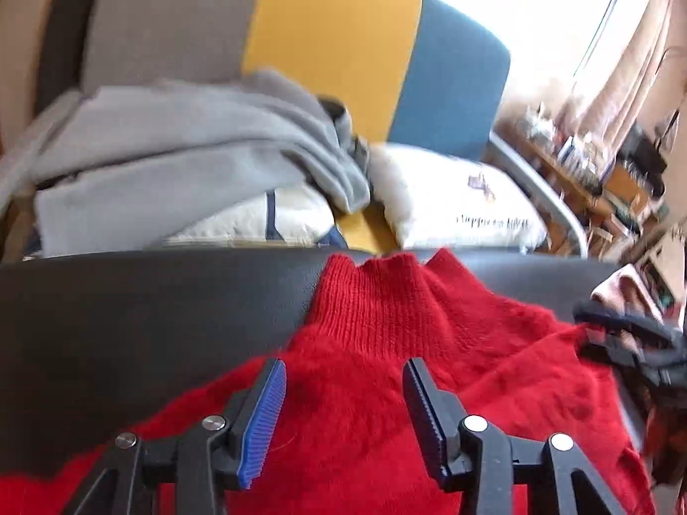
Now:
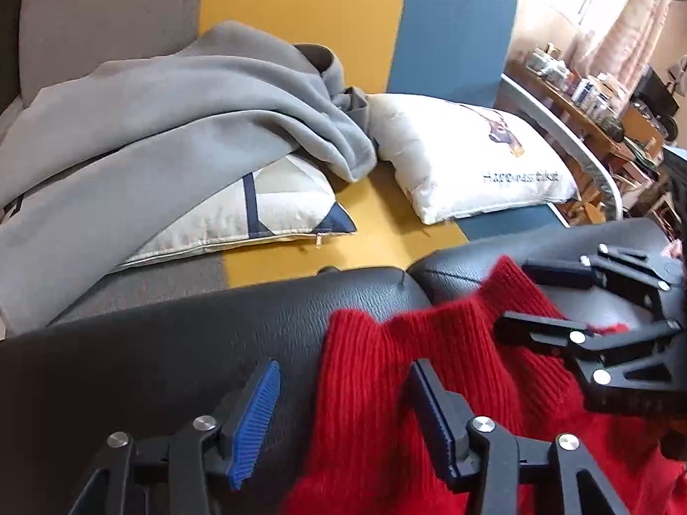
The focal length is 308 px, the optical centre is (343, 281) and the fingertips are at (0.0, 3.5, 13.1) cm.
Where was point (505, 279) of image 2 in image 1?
[444, 261]
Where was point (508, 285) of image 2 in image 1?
[446, 265]
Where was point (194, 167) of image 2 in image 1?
[230, 178]
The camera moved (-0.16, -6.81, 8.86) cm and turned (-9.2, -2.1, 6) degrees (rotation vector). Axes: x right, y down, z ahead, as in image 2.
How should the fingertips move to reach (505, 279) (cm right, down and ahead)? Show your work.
In image 1: (444, 261)
Lens distortion: significant, but it mostly cancels in the depth
Corrected for the turn = (444, 261) rotated by (9.2, 2.1, -6) degrees = (454, 198)
Disparity in y = 198 - 279 = -81 px
Pixels from centre = 198 - 281 = -83 px
Depth = (focal length * move down - pixels from centre * move ahead) / disparity = (308 * (-6.81) - (-83) * 8.86) / (-81) = (-2097.48 - (-735.38)) / (-81) = -1362.1 / (-81) = 16.8 cm
Right of the camera ≈ 9.8 cm
Down from the camera ≈ -0.2 cm
From the fingertips = (right, down, depth) - fingertips = (9.8, -0.2, 16.8) - (0.0, 3.5, 13.1) = (9.8, -3.7, 3.7) cm
Between the fingers? no
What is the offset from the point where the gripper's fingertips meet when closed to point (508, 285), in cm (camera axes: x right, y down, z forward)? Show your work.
In image 1: (446, 265)
Lens distortion: significant, but it mostly cancels in the depth
Corrected for the turn = (446, 265) rotated by (9.2, 2.1, -6) degrees = (456, 202)
Disparity in y = 202 - 285 = -83 px
Pixels from centre = 202 - 281 = -79 px
Depth = (focal length * move down - pixels from centre * move ahead) / disparity = (308 * (-6.81) - (-79) * 8.86) / (-83) = (-2097.48 - (-699.94)) / (-83) = -1397.54 / (-83) = 16.8 cm
Right of the camera ≈ 9.9 cm
Down from the camera ≈ 0.2 cm
From the fingertips = (right, down, depth) - fingertips = (9.9, 0.2, 16.8) - (0.0, 3.5, 13.1) = (9.9, -3.3, 3.7) cm
Between the fingers? no
